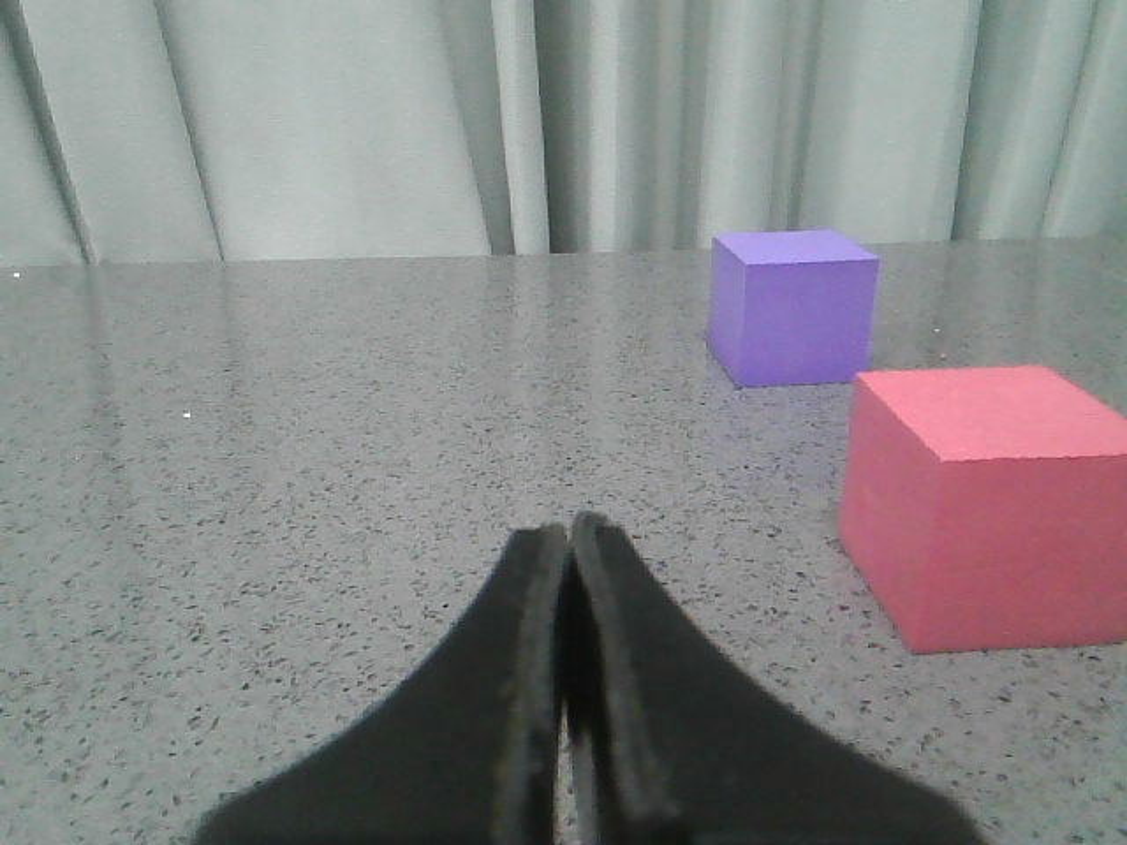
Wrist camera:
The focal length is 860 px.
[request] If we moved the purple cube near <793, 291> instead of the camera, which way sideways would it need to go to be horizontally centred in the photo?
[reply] left
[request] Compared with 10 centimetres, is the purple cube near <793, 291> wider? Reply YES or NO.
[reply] NO
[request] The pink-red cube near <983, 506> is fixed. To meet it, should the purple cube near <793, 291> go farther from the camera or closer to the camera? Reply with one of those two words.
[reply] closer
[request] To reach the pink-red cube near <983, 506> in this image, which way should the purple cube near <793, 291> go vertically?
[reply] down
